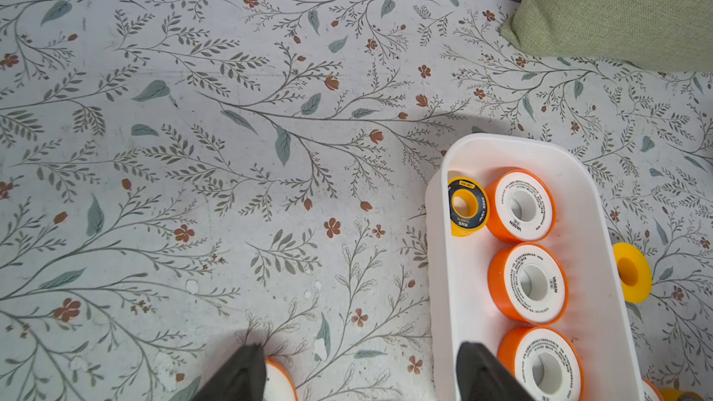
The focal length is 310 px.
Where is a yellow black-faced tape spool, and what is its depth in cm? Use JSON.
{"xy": [469, 207], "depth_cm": 32.0}
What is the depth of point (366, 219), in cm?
30.3
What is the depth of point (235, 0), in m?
0.340
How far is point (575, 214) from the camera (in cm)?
30.6
